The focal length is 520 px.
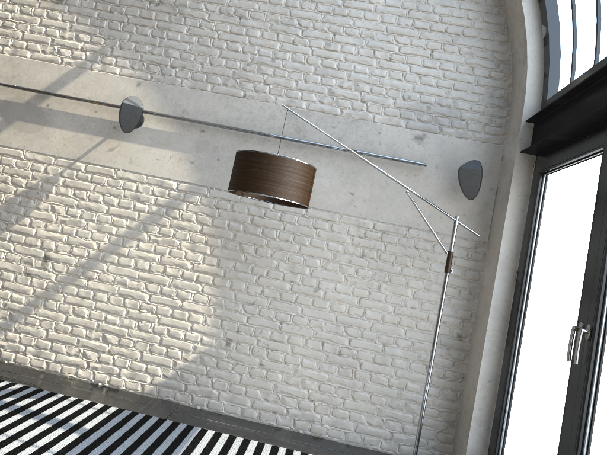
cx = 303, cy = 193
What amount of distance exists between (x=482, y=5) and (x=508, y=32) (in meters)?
0.31

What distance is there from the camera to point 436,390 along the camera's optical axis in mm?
4012

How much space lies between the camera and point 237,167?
133 inches

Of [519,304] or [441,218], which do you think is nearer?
[519,304]

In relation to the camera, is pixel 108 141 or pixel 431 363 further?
pixel 108 141

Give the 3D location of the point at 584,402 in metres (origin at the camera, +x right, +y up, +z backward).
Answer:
(1.33, -0.99, -2.48)

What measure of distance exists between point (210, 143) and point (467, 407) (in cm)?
284

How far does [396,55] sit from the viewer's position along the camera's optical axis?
4.33m

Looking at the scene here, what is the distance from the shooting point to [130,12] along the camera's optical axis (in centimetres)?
452

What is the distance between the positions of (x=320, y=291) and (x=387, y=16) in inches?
92.0

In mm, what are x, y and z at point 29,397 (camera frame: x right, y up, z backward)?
(-1881, -1407, -3608)

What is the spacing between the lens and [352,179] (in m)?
4.24

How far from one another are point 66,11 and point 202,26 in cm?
122

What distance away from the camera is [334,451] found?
3816mm

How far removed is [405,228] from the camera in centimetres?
417

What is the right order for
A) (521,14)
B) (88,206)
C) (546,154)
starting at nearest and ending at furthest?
(546,154) → (521,14) → (88,206)

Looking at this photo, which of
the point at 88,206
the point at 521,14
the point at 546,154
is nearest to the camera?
the point at 546,154

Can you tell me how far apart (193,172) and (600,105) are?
2.94 meters

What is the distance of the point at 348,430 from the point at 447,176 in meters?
2.13

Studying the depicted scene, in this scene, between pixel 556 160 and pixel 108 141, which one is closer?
pixel 556 160

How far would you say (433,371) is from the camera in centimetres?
403

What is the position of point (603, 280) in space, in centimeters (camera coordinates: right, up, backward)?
(145, -42, -254)

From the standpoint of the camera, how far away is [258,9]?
4.46m
